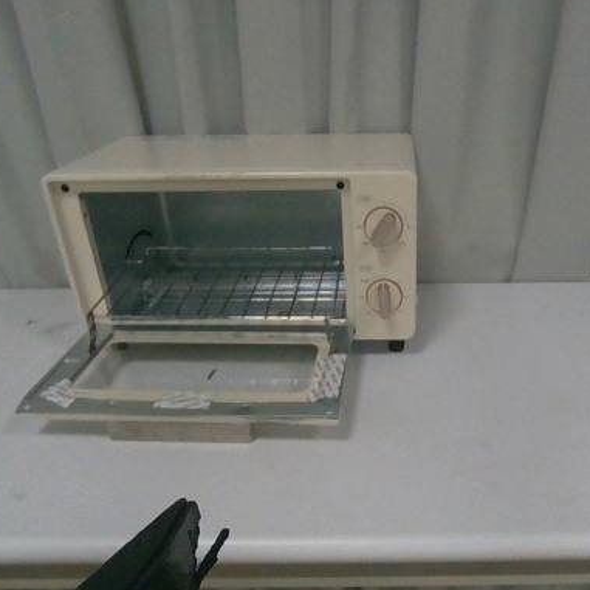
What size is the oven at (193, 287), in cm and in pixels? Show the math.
Physical size: about 34.7 cm
Opposite edges: (73, 287), (414, 287)
Apparent size = 414 - 73 = 341 px
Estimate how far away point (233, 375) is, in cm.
62.3
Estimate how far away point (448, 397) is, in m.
0.62
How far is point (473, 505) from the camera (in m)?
0.47
